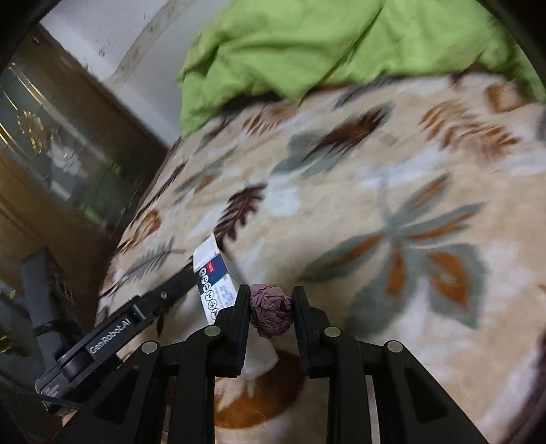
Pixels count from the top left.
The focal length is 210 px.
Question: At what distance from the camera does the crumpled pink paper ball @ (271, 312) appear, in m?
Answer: roughly 0.104 m

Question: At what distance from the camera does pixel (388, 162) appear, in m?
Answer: roughly 0.183 m

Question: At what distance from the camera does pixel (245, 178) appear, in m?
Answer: roughly 0.290 m

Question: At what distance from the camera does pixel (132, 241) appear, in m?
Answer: roughly 0.431 m

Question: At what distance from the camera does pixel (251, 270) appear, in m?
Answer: roughly 0.205 m

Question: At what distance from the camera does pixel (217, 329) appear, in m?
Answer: roughly 0.077 m

